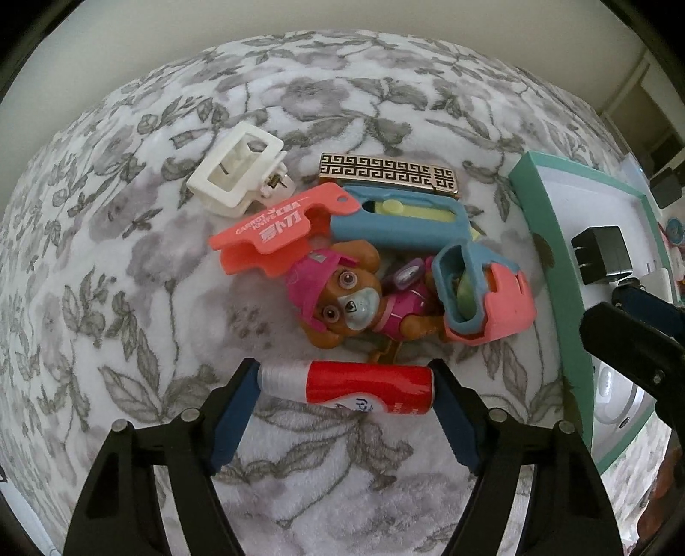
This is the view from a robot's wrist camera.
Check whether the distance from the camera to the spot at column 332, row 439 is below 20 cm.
Yes
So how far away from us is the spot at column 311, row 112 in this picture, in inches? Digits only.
6.3
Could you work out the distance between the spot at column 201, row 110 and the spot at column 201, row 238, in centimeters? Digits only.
13.8
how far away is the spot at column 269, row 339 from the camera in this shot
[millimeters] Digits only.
125
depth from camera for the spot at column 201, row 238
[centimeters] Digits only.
13.6
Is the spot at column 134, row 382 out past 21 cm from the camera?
No
